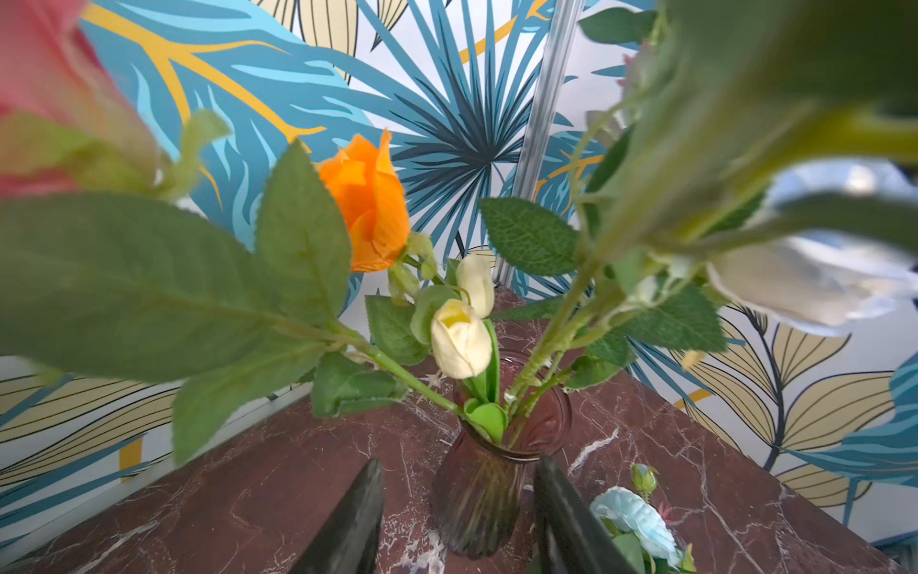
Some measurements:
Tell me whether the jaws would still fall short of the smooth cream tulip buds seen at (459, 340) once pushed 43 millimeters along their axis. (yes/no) Yes
